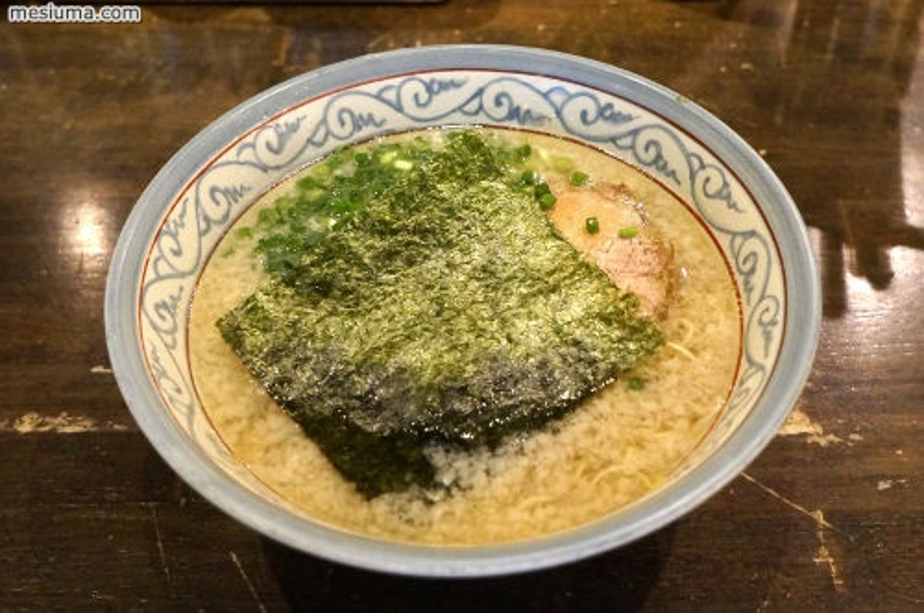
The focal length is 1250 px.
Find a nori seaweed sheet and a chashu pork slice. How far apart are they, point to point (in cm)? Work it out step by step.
Nori seaweed sheet: pixel (437, 325), depth ~ 37.2 cm
Chashu pork slice: pixel (618, 240), depth ~ 40.7 cm
Difference in the image plane ~ 6.4 cm
Depth difference = 40.7 - 37.2 = 3.5 cm
Distance = sqrt(difference in the image plane**2 + depth difference**2) = sqrt(6.4**2 + 3.5**2) = 7.3 cm
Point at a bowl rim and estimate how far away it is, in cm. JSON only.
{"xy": [464, 554], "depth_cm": 31.1}
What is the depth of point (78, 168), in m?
0.51
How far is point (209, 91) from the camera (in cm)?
54.6
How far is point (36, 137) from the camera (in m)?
0.53
